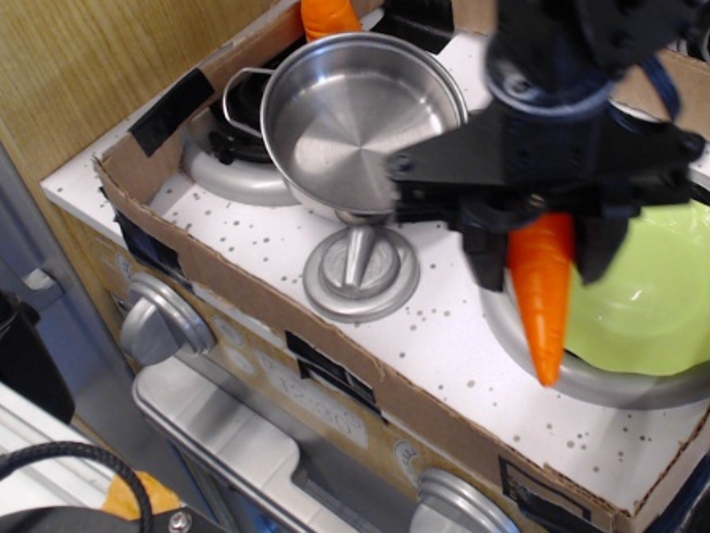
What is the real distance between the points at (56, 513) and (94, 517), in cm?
1.2
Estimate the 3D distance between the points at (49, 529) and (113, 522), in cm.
1.8
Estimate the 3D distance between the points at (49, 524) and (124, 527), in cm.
2.2
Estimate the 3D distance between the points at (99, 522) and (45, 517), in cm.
1.6
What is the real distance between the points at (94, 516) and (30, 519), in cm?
1.8
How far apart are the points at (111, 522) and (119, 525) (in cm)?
0.3
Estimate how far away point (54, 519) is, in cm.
27.3
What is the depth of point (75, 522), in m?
0.272
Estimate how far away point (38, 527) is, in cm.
27.1
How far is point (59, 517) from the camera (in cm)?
27.3
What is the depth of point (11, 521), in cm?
27.3
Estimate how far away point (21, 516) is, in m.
0.274
